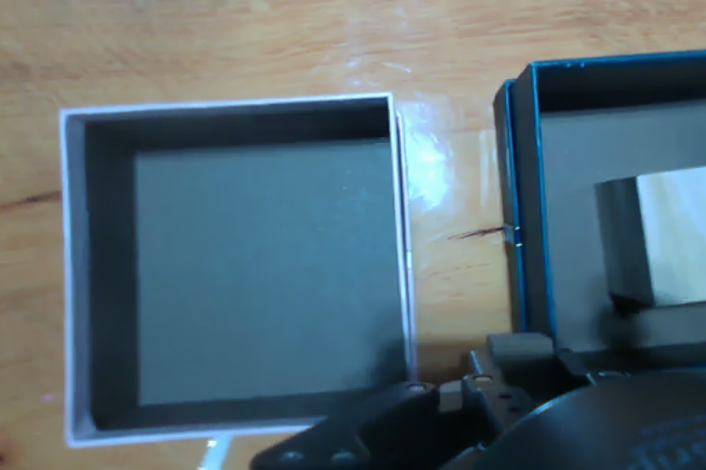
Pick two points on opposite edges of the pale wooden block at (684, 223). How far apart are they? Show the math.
Real size: about 6.0 cm
Endpoints: (678, 171), (694, 302)
Size in the image = sqrt((694 - 678)^2 + (302 - 171)^2) = 132 px
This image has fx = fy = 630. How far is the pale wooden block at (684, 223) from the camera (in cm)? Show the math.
Distance = focal length * real size / size in the image = 630 * 6.0 / 132 = 28.6 cm
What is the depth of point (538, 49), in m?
0.358
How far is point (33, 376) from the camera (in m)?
0.342
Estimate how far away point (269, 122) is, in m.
0.307
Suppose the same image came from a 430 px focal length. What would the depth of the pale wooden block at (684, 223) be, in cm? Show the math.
Distance = focal length * real size / size in the image = 430 * 6.0 / 132 = 19.5 cm
